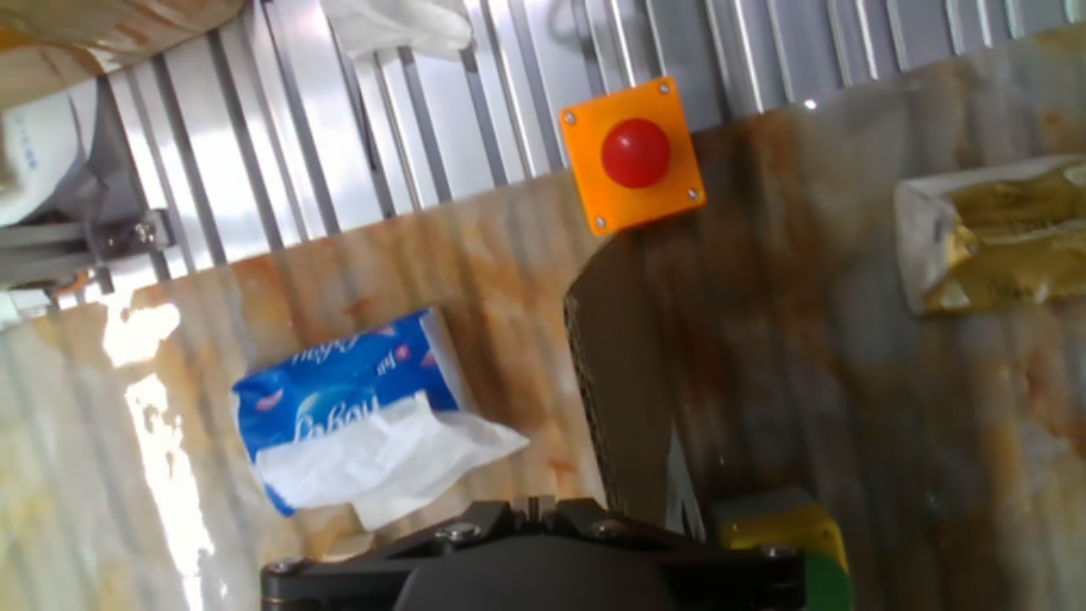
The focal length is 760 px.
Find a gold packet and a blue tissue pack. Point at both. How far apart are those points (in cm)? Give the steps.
Gold packet: pixel (993, 219), depth: about 49.5 cm
Blue tissue pack: pixel (302, 397), depth: about 48.7 cm
Gap in the image plane: about 45.6 cm
Depth gap = 49.5 - 48.7 = 0.8 cm
Distance = sqrt(gap in the image plane^2 + depth gap^2) = sqrt(45.6^2 + 0.8^2) = 45.6 cm
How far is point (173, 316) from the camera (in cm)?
52.9
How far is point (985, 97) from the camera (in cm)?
51.8
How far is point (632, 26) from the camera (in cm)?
51.1
